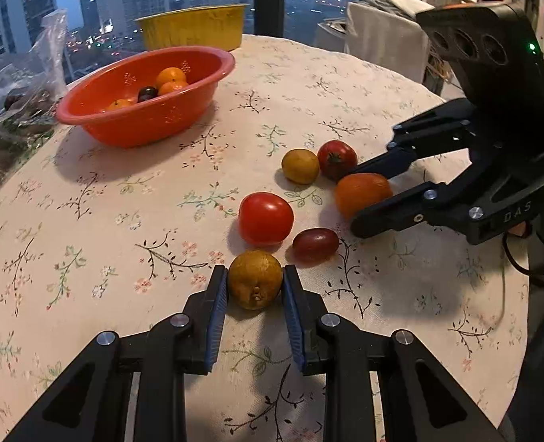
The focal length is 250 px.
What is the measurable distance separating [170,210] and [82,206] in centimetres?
8.3

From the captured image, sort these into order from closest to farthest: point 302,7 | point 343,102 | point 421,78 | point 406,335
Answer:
point 406,335 → point 343,102 → point 421,78 → point 302,7

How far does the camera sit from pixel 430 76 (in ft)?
2.722

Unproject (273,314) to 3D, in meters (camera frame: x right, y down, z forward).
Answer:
(0.001, 0.049, 0.123)

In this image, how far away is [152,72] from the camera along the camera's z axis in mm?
258

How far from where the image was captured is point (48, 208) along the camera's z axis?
152 mm

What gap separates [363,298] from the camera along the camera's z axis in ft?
0.434

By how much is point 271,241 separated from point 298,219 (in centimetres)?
3.5

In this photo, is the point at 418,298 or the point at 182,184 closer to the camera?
the point at 418,298

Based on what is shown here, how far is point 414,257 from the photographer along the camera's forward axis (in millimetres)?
150

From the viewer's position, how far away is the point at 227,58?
0.213 m

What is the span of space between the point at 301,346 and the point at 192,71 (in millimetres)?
315

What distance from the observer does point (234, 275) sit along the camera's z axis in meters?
0.111

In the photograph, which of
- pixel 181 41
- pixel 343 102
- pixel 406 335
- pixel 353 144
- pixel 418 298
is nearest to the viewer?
pixel 406 335

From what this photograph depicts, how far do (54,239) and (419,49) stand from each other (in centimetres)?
105.8

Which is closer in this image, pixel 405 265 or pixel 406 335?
pixel 406 335

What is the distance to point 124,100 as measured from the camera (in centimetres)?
21.2

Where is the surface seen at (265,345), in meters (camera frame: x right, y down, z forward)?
(-0.003, 0.062, 0.113)

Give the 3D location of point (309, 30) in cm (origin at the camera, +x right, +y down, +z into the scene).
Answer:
(21.1, -94.4, 95.5)

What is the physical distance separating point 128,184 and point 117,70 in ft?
0.633

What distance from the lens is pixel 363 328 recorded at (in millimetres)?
122

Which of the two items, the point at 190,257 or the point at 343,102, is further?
the point at 343,102

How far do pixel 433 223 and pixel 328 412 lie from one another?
0.102 metres
